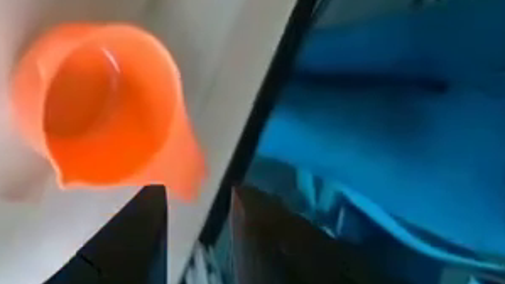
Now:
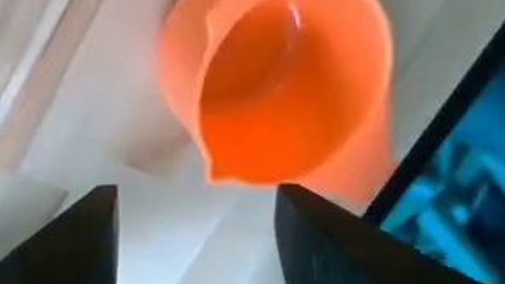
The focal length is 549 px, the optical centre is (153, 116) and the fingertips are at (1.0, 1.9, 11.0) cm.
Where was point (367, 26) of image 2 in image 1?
[157, 59]
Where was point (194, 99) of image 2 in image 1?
[40, 127]
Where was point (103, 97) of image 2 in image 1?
out of view
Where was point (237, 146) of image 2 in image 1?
[82, 160]
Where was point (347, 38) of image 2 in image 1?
[145, 69]
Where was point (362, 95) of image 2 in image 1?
[165, 109]
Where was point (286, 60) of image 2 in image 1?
[113, 96]
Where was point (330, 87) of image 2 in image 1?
[143, 108]
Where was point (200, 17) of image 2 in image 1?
[35, 66]
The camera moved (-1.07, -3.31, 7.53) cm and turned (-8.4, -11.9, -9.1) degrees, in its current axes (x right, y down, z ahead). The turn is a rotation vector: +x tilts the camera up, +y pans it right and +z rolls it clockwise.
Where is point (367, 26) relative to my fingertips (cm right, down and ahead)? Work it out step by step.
Match in image 1: (157, 59)
Lens distortion: small
Corrected for the turn = (157, 59) rotated by (8.4, 11.9, 9.1) degrees = (290, -16)
Parallax in x = 290 - 367 = -77 px
Pixels from centre = 290 - 153 = 137 px
Depth = (focal length * move right - pixels from centre * move ahead) / parallax = (549 * (-1.07) - 137 * 7.53) / (-77) = (-587.43 - 1031.61) / (-77) = -1619.04 / (-77) = 21.0 cm
Right of the camera = (x - centre x) * depth / focal length = (367 - 153) * 21.0 / 549 = 8.2 cm
Down from the camera = (y - centre y) * depth / focal length = (26 - 116) * 21.0 / 549 = -3.4 cm
Offset = (right, down, depth) - fingertips = (8.2, -3.4, 21.0) - (1.0, 1.9, 11.0) = (7.2, -5.3, 10.0) cm
Would closing now pinch that exact spot? no
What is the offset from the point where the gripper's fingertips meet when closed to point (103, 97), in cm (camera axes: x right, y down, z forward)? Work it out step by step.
Match in image 1: out of view, so can't triangulate
Depth by eye: about 23.7 cm
Right of the camera = (x - centre x) * depth / focal length = (103 - 153) * 23.7 / 549 = -2.2 cm
Down from the camera = (y - centre y) * depth / focal length = (97 - 116) * 23.7 / 549 = -0.8 cm
Offset = (right, down, depth) - fingertips = (-2.2, -0.8, 23.7) - (1.0, 1.9, 11.0) = (-3.2, -2.7, 12.7) cm
Would closing now pinch that exact spot? no
